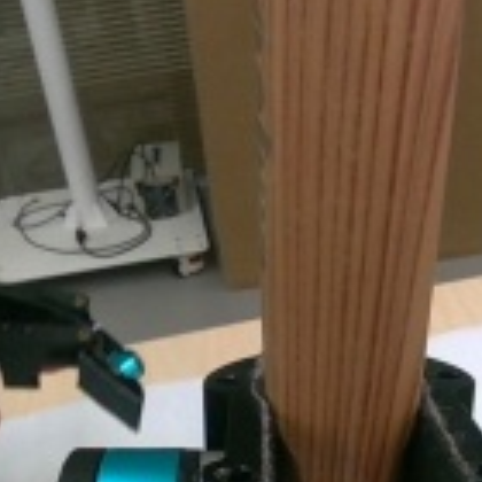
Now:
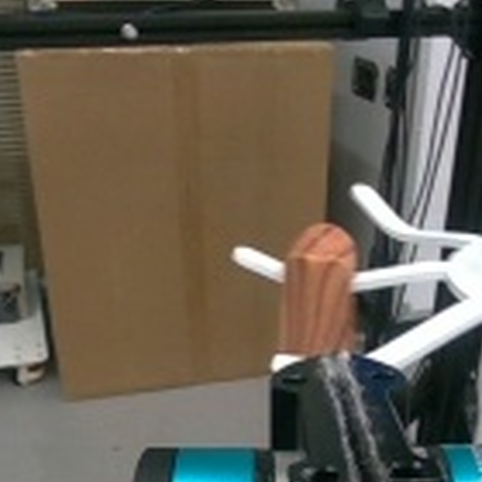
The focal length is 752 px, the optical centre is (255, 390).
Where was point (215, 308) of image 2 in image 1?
hidden
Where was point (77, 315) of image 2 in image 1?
[238, 199]
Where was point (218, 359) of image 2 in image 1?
hidden
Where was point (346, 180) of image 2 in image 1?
out of view
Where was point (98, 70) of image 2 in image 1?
out of view
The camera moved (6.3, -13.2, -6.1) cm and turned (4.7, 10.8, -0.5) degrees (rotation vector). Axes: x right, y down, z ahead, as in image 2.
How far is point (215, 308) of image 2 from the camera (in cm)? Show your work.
In image 1: hidden, so can't triangulate
Estimated depth ~ 201.6 cm
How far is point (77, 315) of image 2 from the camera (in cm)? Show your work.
In image 1: (238, 199)
Lens distortion: small
Without the rotation = (238, 199) rotated by (-4.7, -10.8, 0.5) degrees = (97, 259)
Disparity in y = 259 - 315 = -56 px
Pixels from centre = 259 - 390 = -131 px
Depth = (focal length * move down - pixels from centre * move ahead) / disparity = (752 * (-13.2) - (-131) * (-6.1)) / (-56) = (-9926.4 - 799.1) / (-56) = -10725.5 / (-56) = 191.5 cm
